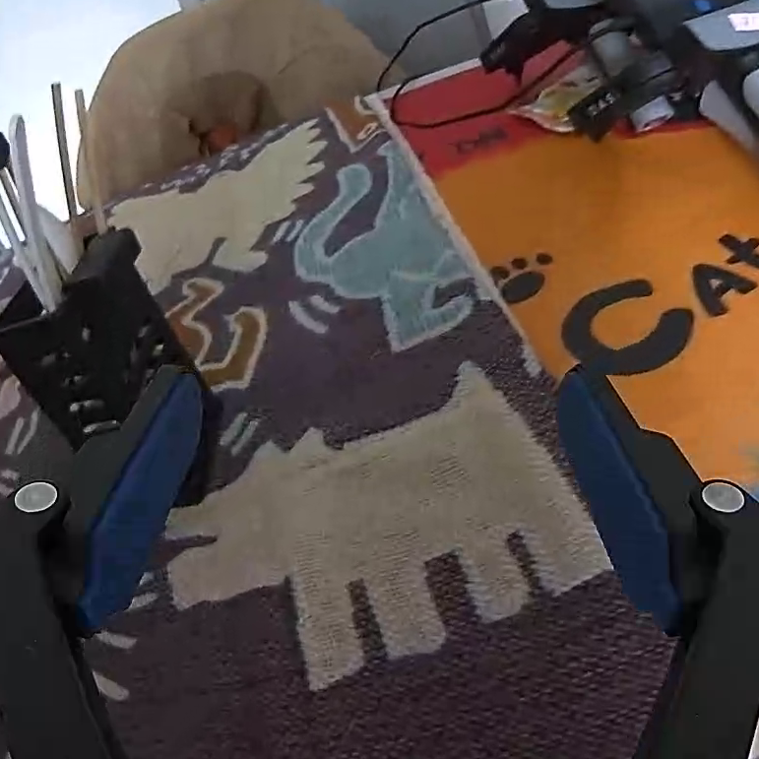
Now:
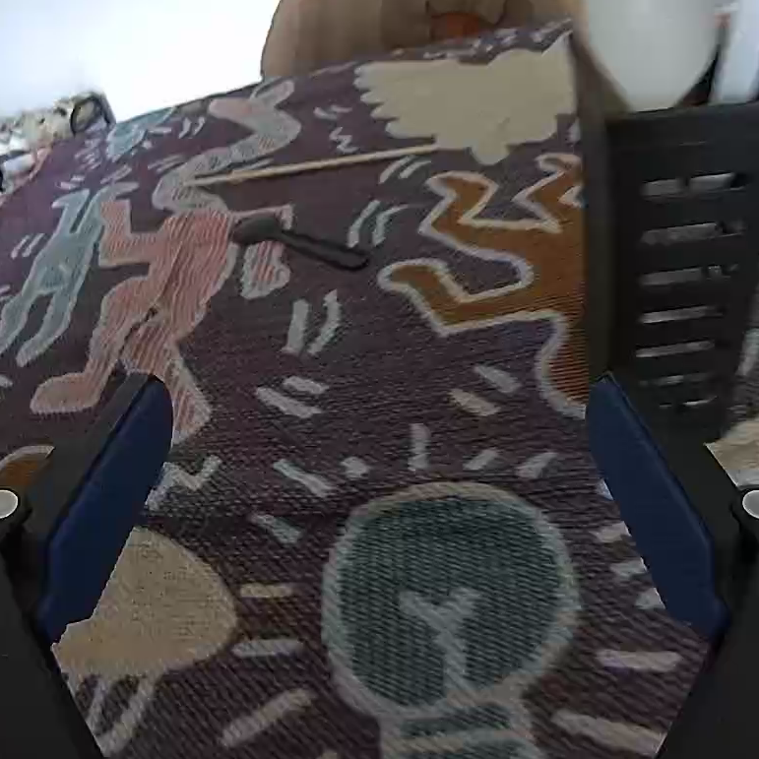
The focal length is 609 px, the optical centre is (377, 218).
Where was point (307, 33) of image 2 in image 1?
[102, 167]
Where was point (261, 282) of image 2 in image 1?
[4, 406]
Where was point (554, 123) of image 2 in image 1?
[211, 245]
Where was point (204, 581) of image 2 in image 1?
out of view
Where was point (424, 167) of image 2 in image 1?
hidden
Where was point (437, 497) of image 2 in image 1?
hidden
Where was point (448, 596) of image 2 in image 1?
hidden
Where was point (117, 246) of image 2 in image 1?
out of view
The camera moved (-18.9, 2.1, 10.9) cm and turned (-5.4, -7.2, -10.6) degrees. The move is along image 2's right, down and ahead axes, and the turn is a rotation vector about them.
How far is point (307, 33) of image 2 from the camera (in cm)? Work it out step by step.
Match in image 1: (102, 167)
Lens distortion: too large to triangulate
Depth ≈ 79.1 cm
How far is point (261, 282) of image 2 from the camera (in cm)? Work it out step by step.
Match in image 1: (4, 406)
Lens distortion: too large to triangulate
Depth ≈ 31.6 cm
